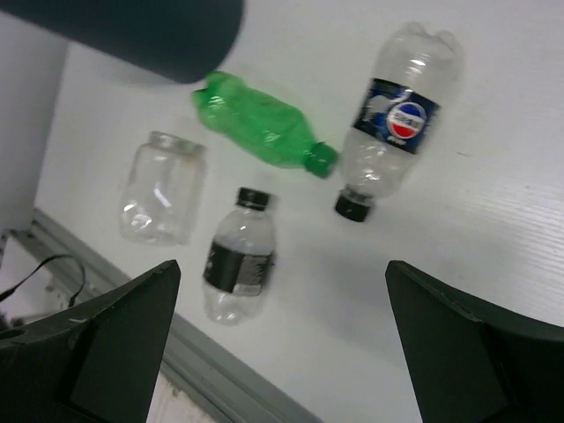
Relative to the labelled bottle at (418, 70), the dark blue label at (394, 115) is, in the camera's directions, 1.4 cm left, 3.0 cm down and 0.9 cm forward.
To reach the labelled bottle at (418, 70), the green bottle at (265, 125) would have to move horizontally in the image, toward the right.
